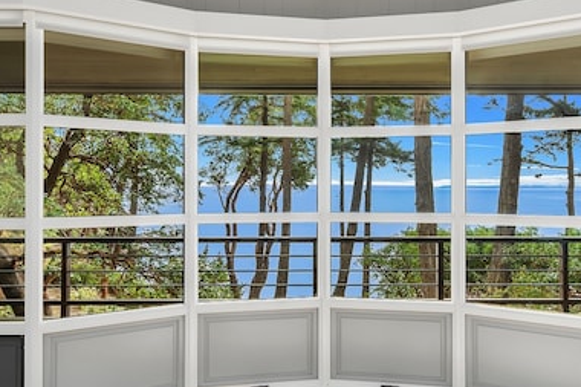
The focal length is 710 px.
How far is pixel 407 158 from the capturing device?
16.7ft

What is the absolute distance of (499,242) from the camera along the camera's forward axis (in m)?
4.77

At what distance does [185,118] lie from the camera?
4906 millimetres

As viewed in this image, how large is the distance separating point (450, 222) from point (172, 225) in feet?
6.32

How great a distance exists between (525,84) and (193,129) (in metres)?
2.26

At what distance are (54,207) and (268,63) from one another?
1.80 metres

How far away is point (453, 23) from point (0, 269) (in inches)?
131

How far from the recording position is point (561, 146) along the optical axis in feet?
14.8

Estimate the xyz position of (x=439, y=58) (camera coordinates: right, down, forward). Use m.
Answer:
(1.06, -0.96, 5.00)

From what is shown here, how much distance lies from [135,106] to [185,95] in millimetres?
361

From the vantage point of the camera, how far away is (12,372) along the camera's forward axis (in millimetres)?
4230

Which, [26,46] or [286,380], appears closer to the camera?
[26,46]

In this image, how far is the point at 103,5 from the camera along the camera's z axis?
445 centimetres

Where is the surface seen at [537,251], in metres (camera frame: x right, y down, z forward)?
(1.65, 0.39, 4.65)

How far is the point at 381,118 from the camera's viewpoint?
5.12 meters

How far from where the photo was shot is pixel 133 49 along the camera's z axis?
4.74 m

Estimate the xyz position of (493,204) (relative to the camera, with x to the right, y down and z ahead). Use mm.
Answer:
(1381, 73, 4764)

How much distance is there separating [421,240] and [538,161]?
100 cm

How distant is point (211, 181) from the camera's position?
502 cm
